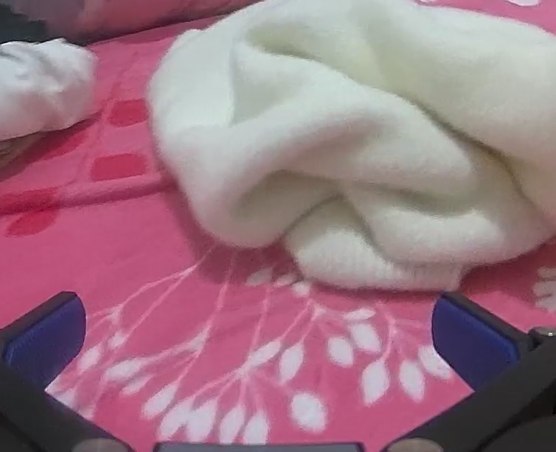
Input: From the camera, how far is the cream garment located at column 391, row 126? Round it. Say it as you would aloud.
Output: twenty-four centimetres
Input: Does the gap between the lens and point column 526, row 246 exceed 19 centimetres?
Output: yes
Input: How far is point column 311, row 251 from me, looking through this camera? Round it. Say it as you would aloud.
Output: twenty-seven centimetres
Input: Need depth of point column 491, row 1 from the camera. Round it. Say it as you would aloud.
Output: sixty-two centimetres
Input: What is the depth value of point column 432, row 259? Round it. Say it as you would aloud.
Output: twenty-five centimetres
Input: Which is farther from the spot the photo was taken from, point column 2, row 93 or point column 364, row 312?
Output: point column 2, row 93
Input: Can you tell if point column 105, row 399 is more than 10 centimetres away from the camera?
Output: yes
